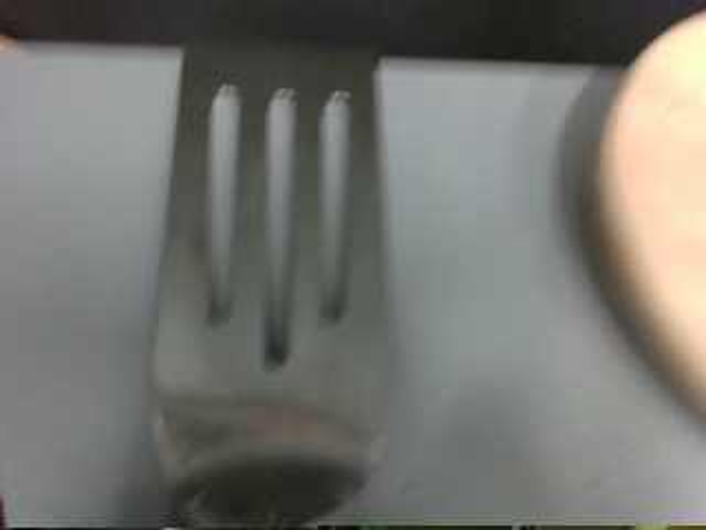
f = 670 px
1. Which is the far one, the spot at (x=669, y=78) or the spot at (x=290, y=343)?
the spot at (x=669, y=78)
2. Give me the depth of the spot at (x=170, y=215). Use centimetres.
12.8 centimeters
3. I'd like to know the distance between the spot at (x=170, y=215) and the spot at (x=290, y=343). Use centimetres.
3.3 centimeters
